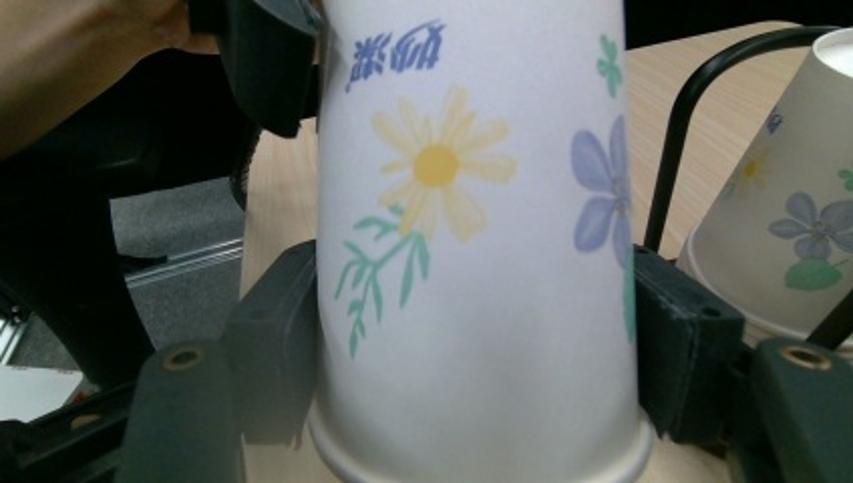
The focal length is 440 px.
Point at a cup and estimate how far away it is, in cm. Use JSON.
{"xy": [477, 387], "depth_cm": 5.3}
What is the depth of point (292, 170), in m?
0.366
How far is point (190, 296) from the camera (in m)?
1.248
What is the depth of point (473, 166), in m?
0.054
